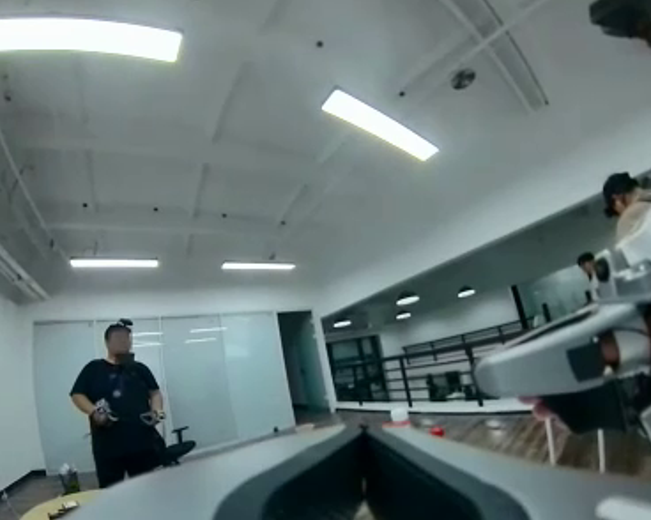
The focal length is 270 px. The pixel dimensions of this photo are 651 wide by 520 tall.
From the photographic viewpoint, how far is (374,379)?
191.65 inches

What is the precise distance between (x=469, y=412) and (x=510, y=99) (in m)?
4.148

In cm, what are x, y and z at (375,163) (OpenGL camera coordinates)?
(71.9, 143.7, -383.6)

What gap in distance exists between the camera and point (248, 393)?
180.93 inches

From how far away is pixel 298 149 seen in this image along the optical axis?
3.405 m

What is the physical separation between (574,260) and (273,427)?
773.2 centimetres

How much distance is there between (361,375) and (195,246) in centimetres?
426.0

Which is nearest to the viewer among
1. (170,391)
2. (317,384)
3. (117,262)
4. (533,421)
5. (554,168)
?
(533,421)

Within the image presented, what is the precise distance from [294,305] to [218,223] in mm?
2426

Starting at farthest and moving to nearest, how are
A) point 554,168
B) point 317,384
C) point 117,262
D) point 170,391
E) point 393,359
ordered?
point 317,384 → point 393,359 → point 170,391 → point 117,262 → point 554,168

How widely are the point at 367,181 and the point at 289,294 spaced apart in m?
3.028

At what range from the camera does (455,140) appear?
3342 mm

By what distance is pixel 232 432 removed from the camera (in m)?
4.119

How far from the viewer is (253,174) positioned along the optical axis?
3709 millimetres

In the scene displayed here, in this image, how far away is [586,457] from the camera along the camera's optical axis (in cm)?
107.6

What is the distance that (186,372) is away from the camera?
165.40 inches

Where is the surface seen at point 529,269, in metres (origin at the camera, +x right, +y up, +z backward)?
(5.105, -0.113, -5.583)

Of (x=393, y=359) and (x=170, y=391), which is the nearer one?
(x=170, y=391)

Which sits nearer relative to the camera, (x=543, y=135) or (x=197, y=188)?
(x=543, y=135)

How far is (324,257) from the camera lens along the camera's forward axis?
577.3 cm

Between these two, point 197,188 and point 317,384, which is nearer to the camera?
point 197,188

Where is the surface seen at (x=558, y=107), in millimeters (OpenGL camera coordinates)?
(2667, 1948, -2310)

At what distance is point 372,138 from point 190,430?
5.344 metres
